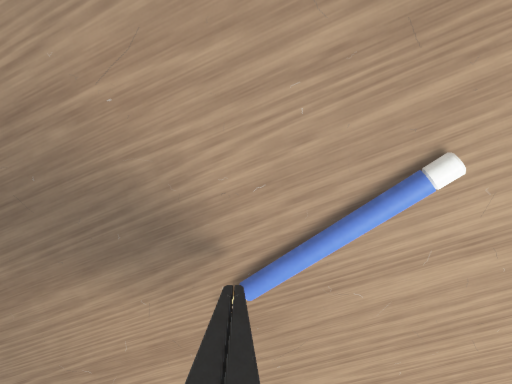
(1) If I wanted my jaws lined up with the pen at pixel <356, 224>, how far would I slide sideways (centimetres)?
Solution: right: 4.9 centimetres
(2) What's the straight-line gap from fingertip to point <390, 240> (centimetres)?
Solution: approximately 7.1 centimetres
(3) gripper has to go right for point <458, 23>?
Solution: yep
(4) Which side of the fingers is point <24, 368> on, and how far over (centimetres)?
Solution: left: 12.9 centimetres
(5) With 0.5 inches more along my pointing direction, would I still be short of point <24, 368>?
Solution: yep
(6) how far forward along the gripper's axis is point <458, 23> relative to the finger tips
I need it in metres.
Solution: approximately 0.020 metres
